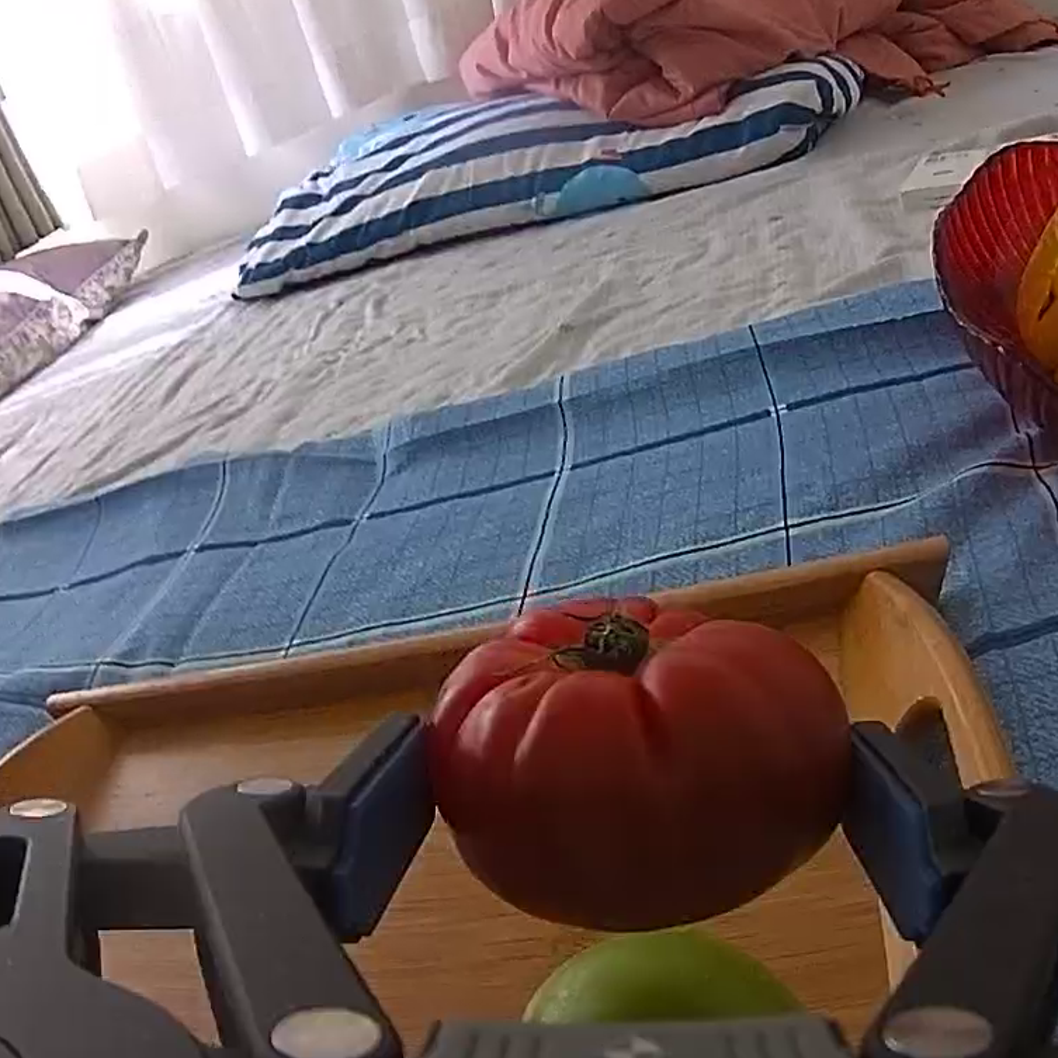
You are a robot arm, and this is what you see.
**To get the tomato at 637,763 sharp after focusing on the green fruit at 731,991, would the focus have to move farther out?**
no

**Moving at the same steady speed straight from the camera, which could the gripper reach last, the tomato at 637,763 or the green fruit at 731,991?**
the green fruit

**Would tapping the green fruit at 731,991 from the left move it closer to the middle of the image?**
no

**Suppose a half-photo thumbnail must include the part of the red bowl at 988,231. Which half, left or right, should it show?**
right

